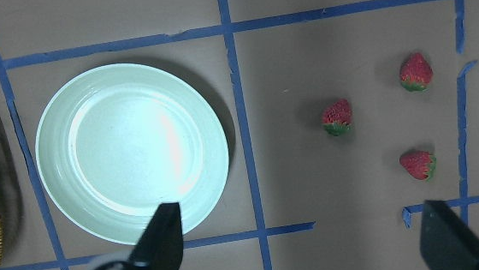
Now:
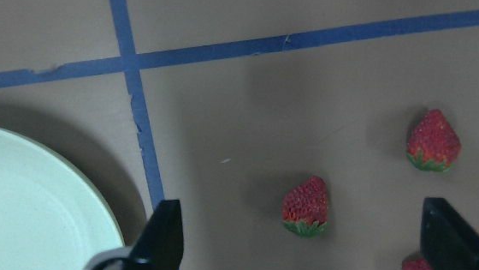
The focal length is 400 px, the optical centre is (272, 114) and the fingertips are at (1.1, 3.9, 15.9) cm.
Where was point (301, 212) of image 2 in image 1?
[335, 117]
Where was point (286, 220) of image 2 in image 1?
[326, 123]
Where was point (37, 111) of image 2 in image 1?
[169, 61]
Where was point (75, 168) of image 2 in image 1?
[197, 94]
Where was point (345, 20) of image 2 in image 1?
out of view
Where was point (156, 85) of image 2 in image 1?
[242, 42]
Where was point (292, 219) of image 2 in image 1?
[330, 121]
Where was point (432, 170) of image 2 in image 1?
[415, 90]
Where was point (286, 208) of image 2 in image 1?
[326, 116]
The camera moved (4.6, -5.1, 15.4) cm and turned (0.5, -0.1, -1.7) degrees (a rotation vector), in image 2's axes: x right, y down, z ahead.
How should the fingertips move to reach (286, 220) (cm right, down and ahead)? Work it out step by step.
In image 1: (326, 123)
Lens distortion: small
With the camera's turn undone = (326, 123) rotated by (-0.5, 0.1, 1.7) degrees = (326, 128)
Shift in y = 128 - 220 = -92 px
Pixels from centre = 128 - 114 = 14 px
Depth = (focal length * move down - pixels from centre * move ahead) / shift = (400 * (-5.1) - 14 * 15.4) / (-92) = (-2040 - 215.6) / (-92) = -2255.6 / (-92) = 24.5 cm
Right of the camera = (x - centre x) * depth / focal length = (286 - 272) * 24.5 / 400 = 0.9 cm
Down from the camera = (y - centre y) * depth / focal length = (220 - 114) * 24.5 / 400 = 6.5 cm
Offset = (right, down, depth) - fingertips = (0.9, 6.5, 24.5) - (1.1, 3.9, 15.9) = (-0.2, 2.6, 8.6) cm
Between the fingers? no
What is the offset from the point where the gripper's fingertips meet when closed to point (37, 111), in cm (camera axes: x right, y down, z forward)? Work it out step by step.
In image 1: (169, 61)
Lens distortion: small
With the camera's turn undone = (169, 61) rotated by (-0.5, 0.1, 1.7) degrees = (171, 62)
Shift in x = 171 - 37 = 134 px
Pixels from centre = 171 - 272 = -101 px
Depth = (focal length * move right - pixels from centre * move ahead) / shift = (400 * 4.6 - (-101) * 15.4) / 134 = (1840 - (-1555.4)) / 134 = 3395.4 / 134 = 25.3 cm
Right of the camera = (x - centre x) * depth / focal length = (37 - 272) * 25.3 / 400 = -14.9 cm
Down from the camera = (y - centre y) * depth / focal length = (111 - 114) * 25.3 / 400 = -0.2 cm
Offset = (right, down, depth) - fingertips = (-14.9, -0.2, 25.3) - (1.1, 3.9, 15.9) = (-16.0, -4.1, 9.4) cm
Between the fingers? no
